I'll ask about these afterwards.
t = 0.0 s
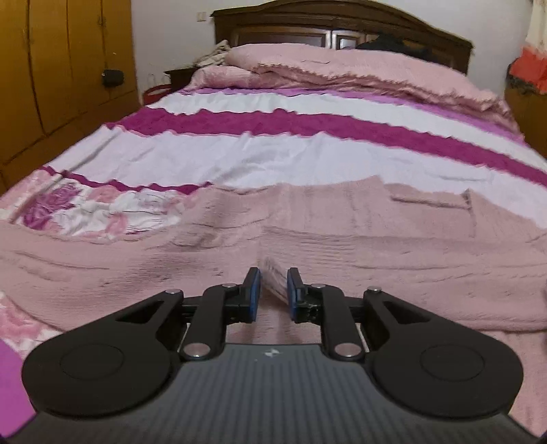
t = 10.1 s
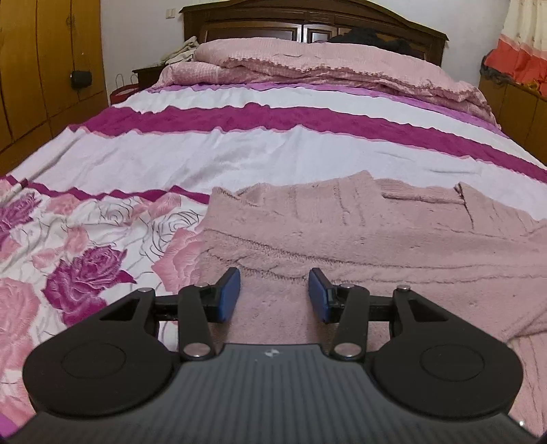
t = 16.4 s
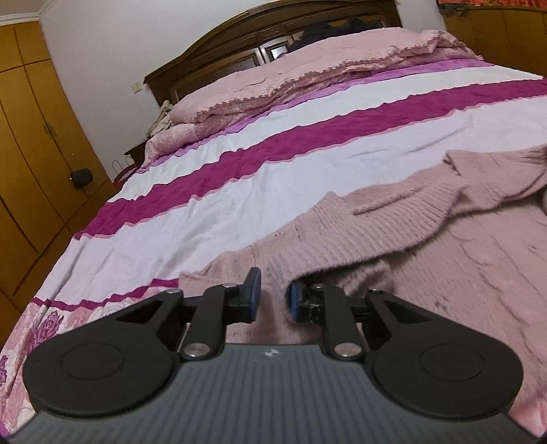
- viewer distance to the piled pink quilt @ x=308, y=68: 879 mm.
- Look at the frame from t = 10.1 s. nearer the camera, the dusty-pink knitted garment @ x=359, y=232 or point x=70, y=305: Point x=70, y=305.
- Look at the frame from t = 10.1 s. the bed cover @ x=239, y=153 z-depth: 332 mm.
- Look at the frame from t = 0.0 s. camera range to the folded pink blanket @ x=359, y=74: 877 mm.
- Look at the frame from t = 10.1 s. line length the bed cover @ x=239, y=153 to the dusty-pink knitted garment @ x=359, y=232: 197 mm.
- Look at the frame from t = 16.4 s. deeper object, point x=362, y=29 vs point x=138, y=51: Point x=138, y=51.
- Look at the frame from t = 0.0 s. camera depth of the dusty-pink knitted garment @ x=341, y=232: 240 mm.
